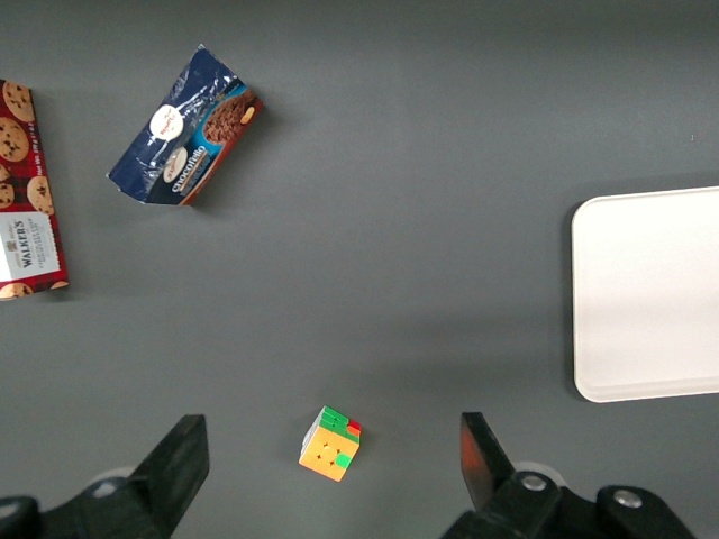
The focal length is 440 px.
Give me the range from the camera to the surface at column 402, row 329. A rough figure will do. Tell me briefly. Answer: Estimated at 0.56 m.
Could you estimate how far the surface at column 349, row 62 is from the camera? A rough figure will do. Tell me briefly. Answer: Depth: 0.51 m.
Find the distance between the surface at column 438, row 280 and the surface at column 345, row 42. A rough figure will do. Tell me briefly. Answer: Just about 0.31 m.
What's the depth to the surface at column 258, row 355? A rough figure will do. Tell me briefly. Answer: 0.56 m.
